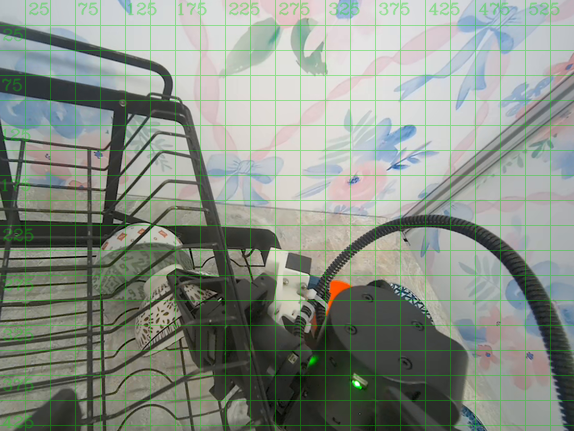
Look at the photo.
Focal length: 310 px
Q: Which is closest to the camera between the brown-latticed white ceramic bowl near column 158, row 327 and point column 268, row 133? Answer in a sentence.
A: That's the brown-latticed white ceramic bowl near column 158, row 327.
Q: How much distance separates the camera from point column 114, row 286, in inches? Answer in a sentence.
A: It's 13.8 inches away.
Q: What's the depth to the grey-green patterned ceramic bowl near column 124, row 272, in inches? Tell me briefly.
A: Approximately 14.0 inches.
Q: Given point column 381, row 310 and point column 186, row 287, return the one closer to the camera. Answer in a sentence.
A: Point column 381, row 310 is nearer the lens.
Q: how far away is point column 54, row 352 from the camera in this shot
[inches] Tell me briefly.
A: About 11.5 inches.
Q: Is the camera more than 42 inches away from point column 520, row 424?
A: no
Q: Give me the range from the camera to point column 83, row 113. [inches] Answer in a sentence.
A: Point column 83, row 113 sits about 14.4 inches away.
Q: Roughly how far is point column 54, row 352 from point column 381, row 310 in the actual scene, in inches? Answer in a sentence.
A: That's roughly 13.4 inches.
